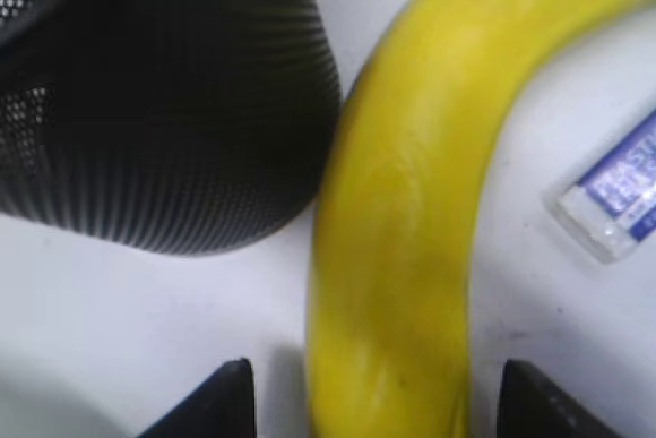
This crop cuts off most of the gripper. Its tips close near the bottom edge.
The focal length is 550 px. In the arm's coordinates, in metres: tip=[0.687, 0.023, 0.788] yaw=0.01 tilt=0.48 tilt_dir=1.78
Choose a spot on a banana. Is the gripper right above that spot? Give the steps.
Banana: pixel (396, 284)
Where the gripper would land: (374, 415)
Error right in the picture ≈ 0.005 m
Error up in the picture ≈ 0.027 m
Picture right, in the arm's axes = (cos(yaw), sin(yaw)) = (cos(0.01), sin(0.01)) = (1.000, 0.010)
Picture up, in the arm's axes = (-sin(yaw), cos(yaw)) = (-0.010, 1.000)
Move = error right × picture right + error up × picture up = 0.005 × (1.000, 0.010) + 0.027 × (-0.010, 1.000) = (0.005, 0.027) m
New position = tip + move = (0.687, 0.023) + (0.005, 0.027) = (0.692, 0.050) m
Distance to move = √(0.005² + 0.027²) = 0.027 m
Lined up (within 0.02 m)? 0.027 ≥ 0.02, so no
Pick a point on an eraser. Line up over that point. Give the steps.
Eraser: pixel (644, 166)
Where the gripper would land: (374, 415)
Error right in the picture ≈ 0.062 m
Error up in the picture ≈ 0.056 m
Picture right, in the arm's axes = (cos(yaw), sin(yaw)) = (cos(0.01), sin(0.01)) = (1.000, 0.010)
Picture up, in the arm's axes = (-sin(yaw), cos(yaw)) = (-0.010, 1.000)
Move = error right × picture right + error up × picture up = 0.062 × (1.000, 0.010) + 0.056 × (-0.010, 1.000) = (0.061, 0.057) m
New position = tip + move = (0.687, 0.023) + (0.061, 0.057) = (0.748, 0.080) m
Distance to move = √(0.061² + 0.057²) = 0.083 m
Lined up to begin with (within 0.02 m)? 0.083 ≥ 0.02, so no
